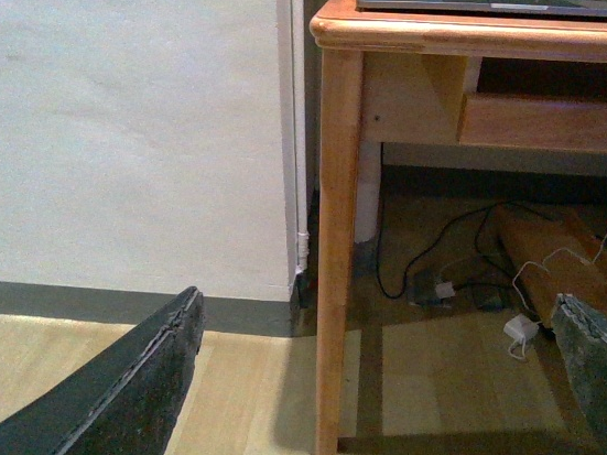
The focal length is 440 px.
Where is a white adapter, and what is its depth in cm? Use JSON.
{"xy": [519, 328], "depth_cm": 103.5}
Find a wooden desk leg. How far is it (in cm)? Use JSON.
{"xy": [340, 130], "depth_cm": 44.0}
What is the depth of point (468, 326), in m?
1.063
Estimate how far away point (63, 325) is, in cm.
101.8
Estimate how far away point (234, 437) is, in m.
0.811
